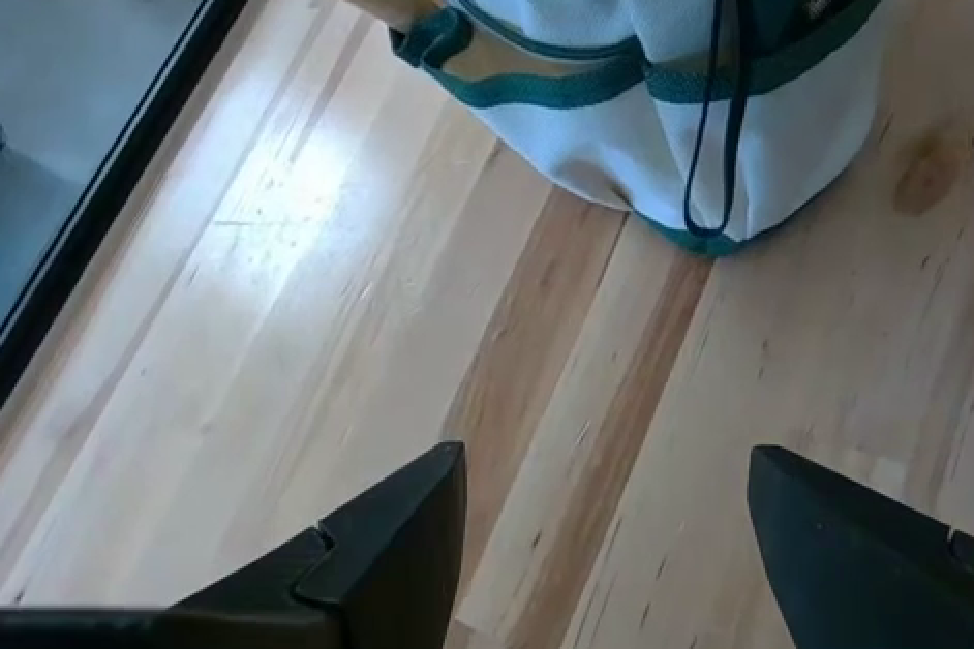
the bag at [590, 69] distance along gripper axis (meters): 0.116
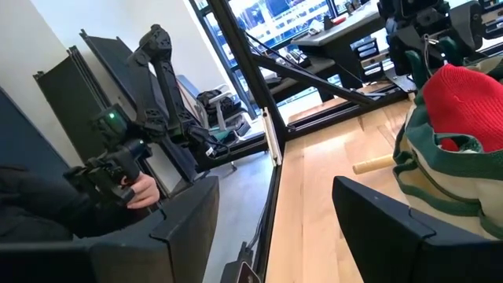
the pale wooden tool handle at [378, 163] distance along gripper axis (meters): 0.267
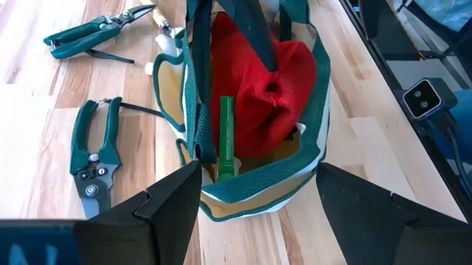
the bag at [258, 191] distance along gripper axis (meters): 0.026
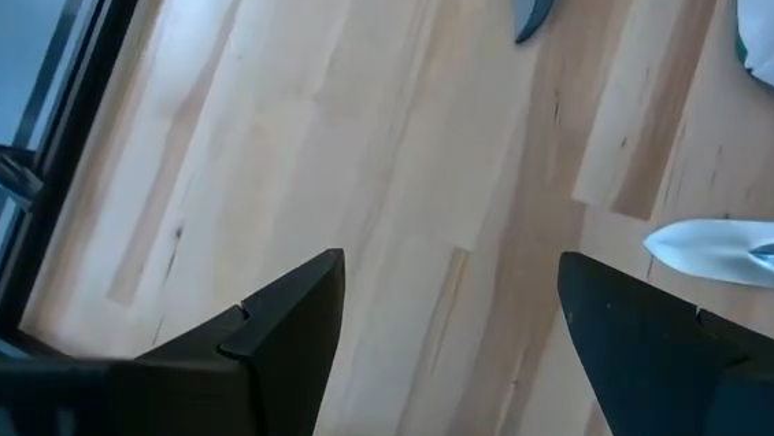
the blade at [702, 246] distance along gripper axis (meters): 0.120
